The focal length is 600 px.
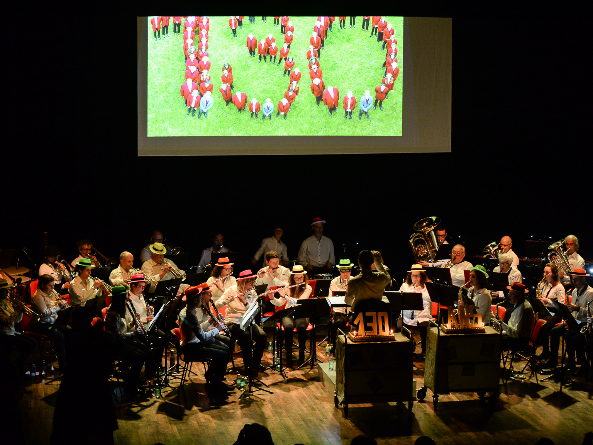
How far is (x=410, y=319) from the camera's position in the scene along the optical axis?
7829 millimetres

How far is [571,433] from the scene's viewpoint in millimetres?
5510

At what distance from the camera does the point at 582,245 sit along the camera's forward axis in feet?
37.6

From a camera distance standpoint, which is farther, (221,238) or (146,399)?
(221,238)

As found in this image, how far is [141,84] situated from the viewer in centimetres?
933

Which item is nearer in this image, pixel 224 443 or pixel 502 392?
pixel 224 443

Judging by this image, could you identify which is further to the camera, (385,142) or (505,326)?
(385,142)

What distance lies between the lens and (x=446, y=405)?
616 centimetres

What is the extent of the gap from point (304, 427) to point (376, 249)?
6016mm

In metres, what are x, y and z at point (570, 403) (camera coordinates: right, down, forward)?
(2.86, 1.90, 6.22)

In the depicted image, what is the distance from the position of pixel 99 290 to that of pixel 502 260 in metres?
5.51

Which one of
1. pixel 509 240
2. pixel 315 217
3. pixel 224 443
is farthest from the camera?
pixel 315 217

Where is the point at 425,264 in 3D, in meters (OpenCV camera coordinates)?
(2.00, 0.65, 9.28)

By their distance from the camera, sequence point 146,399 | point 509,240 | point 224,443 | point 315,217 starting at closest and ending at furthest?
point 224,443, point 146,399, point 509,240, point 315,217

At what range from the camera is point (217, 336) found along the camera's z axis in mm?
6707

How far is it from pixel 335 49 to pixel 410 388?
5.59m

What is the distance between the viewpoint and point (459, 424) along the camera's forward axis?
574 centimetres

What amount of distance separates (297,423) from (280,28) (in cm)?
606

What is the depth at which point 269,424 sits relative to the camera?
5.81 m

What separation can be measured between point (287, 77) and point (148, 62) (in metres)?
2.15

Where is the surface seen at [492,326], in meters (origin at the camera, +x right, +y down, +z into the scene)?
(2.31, 1.22, 7.02)

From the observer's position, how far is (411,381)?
19.3ft

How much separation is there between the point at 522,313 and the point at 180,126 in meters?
5.78
